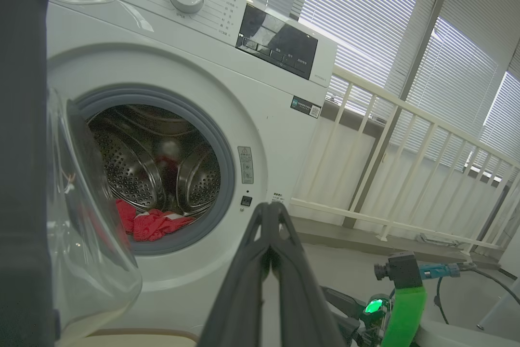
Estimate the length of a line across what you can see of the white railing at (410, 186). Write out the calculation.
Physical span ≈ 89.1 cm
Edges: (392, 234), (437, 117)
Apparent span = √((437 - 392)² + (234 - 117)²) = 125 px
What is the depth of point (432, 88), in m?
1.59
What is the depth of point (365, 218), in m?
1.66
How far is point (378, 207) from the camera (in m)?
1.70
